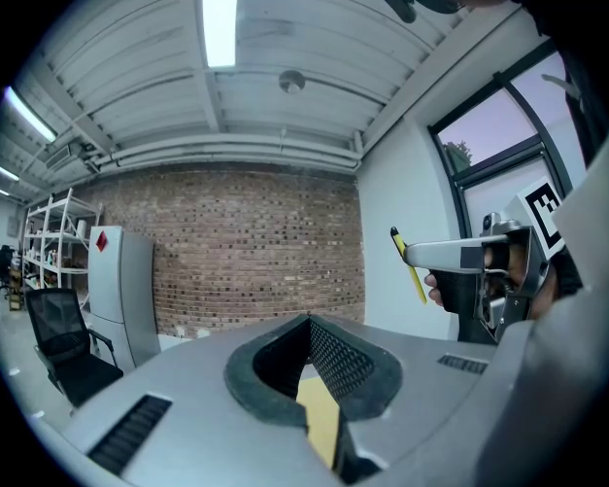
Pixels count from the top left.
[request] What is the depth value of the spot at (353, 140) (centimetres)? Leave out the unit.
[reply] 167.7
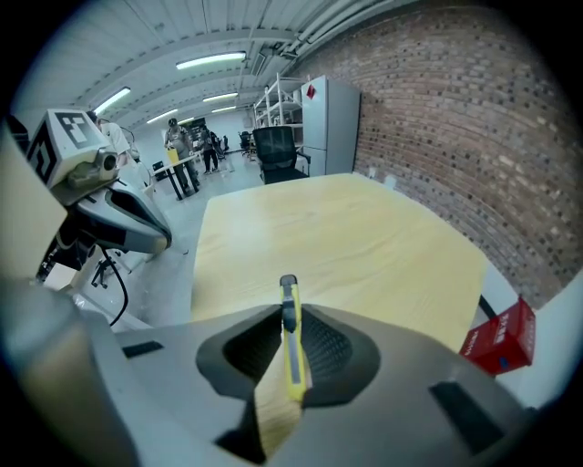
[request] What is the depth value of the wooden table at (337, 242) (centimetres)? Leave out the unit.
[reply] 23.1
